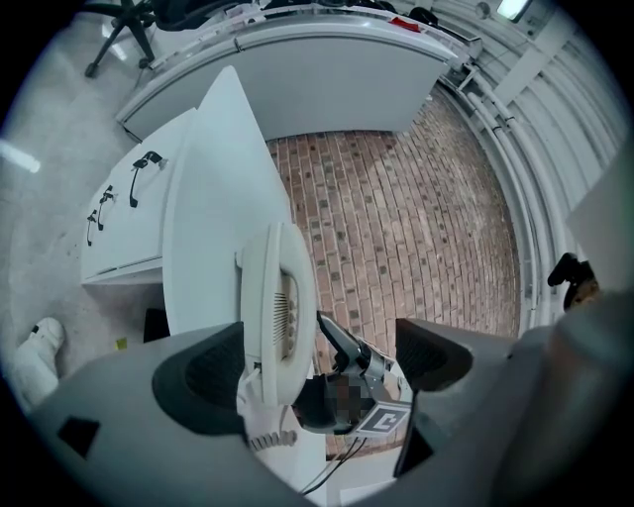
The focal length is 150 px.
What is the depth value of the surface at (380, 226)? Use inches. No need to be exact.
27 inches

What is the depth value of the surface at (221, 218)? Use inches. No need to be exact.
6 inches

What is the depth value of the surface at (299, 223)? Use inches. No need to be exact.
27 inches

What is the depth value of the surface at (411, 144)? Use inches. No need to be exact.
30 inches

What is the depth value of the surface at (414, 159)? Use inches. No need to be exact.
29 inches

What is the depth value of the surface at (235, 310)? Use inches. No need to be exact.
6 inches

